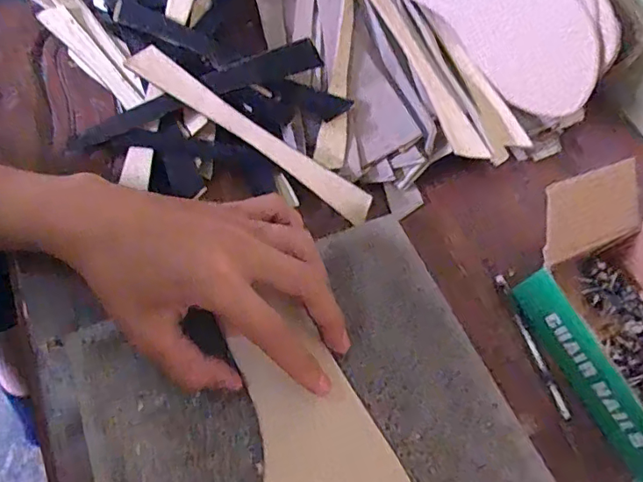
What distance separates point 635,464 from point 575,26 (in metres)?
0.260

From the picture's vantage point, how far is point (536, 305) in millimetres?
332

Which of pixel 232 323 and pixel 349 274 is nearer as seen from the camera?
pixel 232 323

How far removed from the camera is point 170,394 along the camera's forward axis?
29.1cm

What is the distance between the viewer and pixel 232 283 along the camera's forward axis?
0.261 metres

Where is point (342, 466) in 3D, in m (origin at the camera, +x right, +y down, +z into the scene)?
(0.009, 0.114, 0.285)

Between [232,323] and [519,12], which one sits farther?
[519,12]

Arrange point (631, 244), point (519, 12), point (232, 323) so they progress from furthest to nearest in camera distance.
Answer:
point (519, 12) > point (631, 244) > point (232, 323)

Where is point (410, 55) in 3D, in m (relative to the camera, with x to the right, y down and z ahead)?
(0.067, -0.142, 0.398)

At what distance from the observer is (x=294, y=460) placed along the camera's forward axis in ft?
0.935

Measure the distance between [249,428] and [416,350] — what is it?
0.102 m

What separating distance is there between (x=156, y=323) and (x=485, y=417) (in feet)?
0.598

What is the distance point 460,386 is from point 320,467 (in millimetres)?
88

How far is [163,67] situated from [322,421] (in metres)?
0.236

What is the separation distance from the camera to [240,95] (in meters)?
0.344

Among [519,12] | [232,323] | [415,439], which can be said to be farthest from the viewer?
[519,12]

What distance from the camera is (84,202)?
28.3 centimetres

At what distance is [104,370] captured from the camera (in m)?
0.290

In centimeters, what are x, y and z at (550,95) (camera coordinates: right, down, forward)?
(15.4, -10.0, 36.6)

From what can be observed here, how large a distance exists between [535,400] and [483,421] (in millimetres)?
45

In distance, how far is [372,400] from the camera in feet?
0.995

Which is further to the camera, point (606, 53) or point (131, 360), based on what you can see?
point (606, 53)

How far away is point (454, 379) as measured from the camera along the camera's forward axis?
312 millimetres
